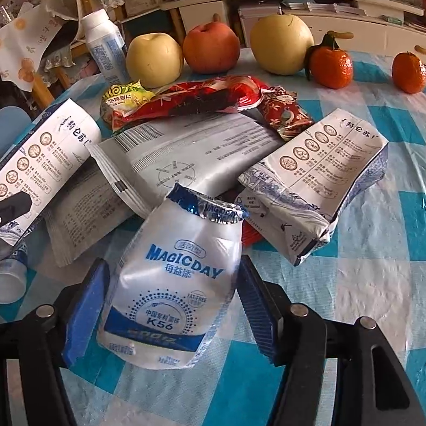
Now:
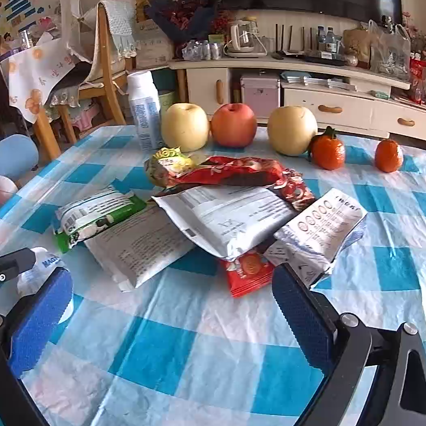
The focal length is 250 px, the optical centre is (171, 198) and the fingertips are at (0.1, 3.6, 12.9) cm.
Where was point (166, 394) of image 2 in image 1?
[105, 391]
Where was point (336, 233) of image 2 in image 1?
[342, 172]
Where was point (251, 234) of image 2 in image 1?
[205, 180]
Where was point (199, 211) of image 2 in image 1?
[134, 155]
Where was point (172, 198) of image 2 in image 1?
[108, 142]
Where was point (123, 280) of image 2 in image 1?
[64, 251]
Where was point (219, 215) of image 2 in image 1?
[161, 157]
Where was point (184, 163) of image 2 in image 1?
[141, 97]
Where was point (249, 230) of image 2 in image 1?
[200, 174]
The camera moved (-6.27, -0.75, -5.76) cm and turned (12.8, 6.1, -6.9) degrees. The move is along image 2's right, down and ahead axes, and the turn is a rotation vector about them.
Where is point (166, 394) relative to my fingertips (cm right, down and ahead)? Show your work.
Match in image 1: (105, 391)
Lens distortion: too large to triangulate
Depth: about 13.8 cm
Right of the camera: about -0.3 cm
Down from the camera: about 14.1 cm
Offset = (right, down, depth) - fingertips = (-0.3, 14.1, 13.8) - (0.1, 3.6, 12.9) = (-0.4, 10.5, 0.9) cm
Between the fingers? no
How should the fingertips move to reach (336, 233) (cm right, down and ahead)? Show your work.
Match in image 1: (342, 172)
Lens distortion: too large to triangulate
Depth: about 18.9 cm
Right of the camera: about 15.0 cm
Down from the camera: about 3.2 cm
Offset = (right, down, depth) - fingertips = (15.0, 3.2, 18.9) - (0.1, 3.6, 12.9) = (14.9, -0.4, 6.0) cm
Between the fingers? no
